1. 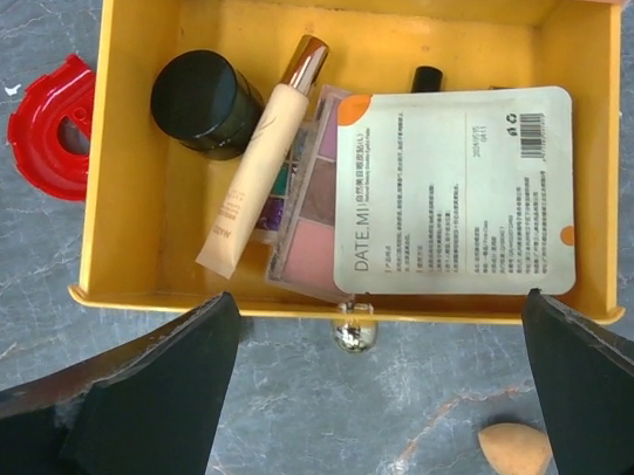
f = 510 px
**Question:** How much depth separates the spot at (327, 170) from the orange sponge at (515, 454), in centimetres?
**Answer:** 5.8 cm.

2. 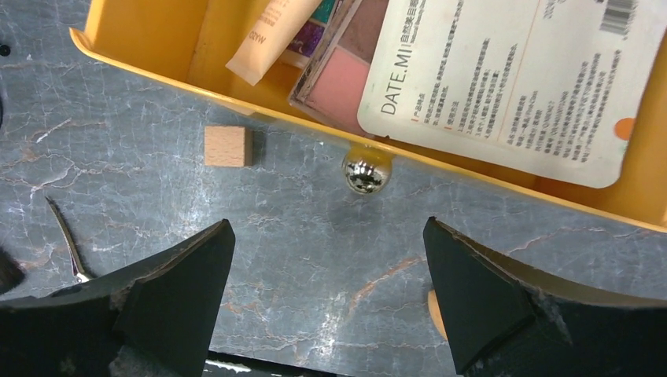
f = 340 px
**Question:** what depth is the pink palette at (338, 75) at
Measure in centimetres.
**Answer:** 16.5 cm.

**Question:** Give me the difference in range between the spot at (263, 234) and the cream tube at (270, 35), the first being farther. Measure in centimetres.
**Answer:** 13.2 cm.

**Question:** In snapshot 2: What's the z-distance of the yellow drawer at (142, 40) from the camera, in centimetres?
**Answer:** 13.4 cm.

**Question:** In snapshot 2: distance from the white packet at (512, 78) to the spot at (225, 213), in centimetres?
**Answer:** 22.5 cm.

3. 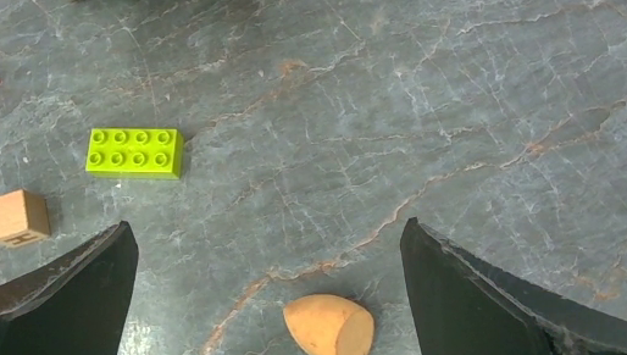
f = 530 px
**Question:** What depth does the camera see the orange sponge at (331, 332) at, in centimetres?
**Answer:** 30.1 cm.

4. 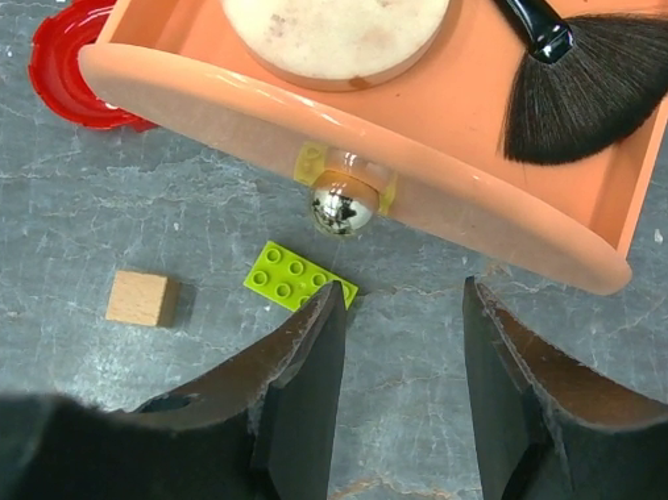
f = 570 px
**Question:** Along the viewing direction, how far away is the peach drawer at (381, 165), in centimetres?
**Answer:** 14.8 cm.

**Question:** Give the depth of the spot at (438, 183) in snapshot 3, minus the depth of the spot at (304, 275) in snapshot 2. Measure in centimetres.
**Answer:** 7.6 cm.

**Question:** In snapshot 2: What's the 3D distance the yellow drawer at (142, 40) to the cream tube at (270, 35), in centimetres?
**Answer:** 5.2 cm.

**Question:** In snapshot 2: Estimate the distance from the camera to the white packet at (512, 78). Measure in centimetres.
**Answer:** 14.8 cm.

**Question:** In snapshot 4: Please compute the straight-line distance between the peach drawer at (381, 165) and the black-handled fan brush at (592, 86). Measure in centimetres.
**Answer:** 10.5 cm.

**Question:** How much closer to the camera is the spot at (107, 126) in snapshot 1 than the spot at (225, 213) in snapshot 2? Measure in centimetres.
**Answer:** 6.8 cm.

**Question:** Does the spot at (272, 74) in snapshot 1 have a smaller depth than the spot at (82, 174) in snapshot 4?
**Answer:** Yes.

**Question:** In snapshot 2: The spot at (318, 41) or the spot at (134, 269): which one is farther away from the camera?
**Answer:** The spot at (318, 41).

